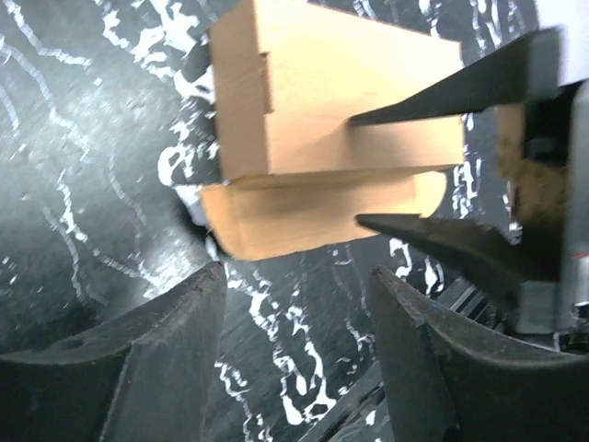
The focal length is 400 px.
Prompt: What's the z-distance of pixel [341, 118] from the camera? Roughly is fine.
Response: about 23 cm

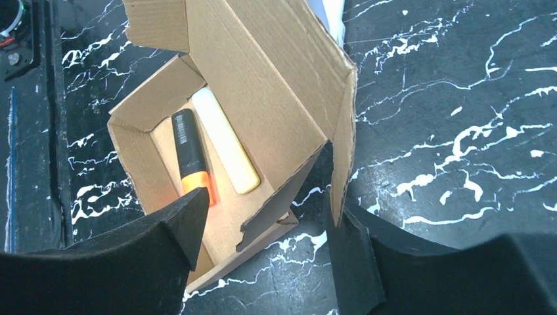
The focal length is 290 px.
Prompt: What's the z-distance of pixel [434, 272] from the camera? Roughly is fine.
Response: about 5 cm

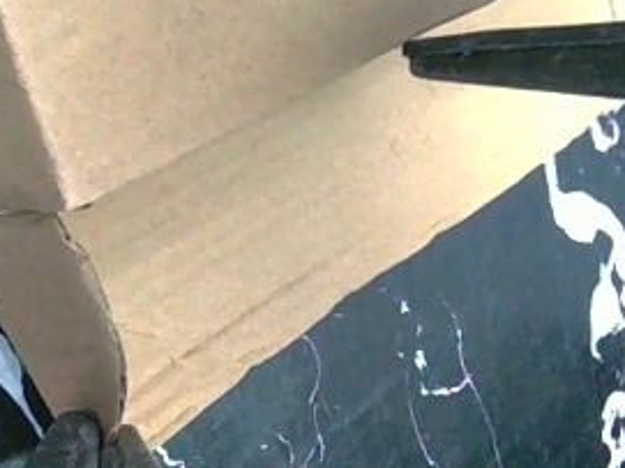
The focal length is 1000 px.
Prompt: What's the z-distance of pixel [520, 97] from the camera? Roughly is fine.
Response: about 23 cm

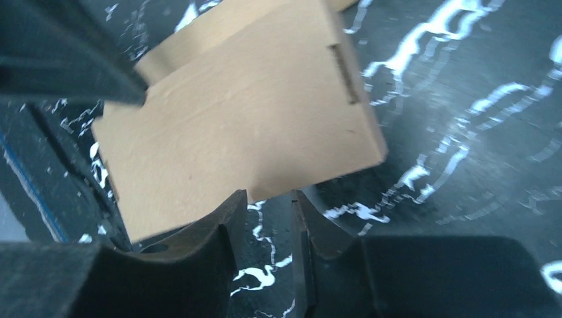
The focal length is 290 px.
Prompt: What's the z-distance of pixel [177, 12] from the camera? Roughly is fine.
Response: about 22 cm

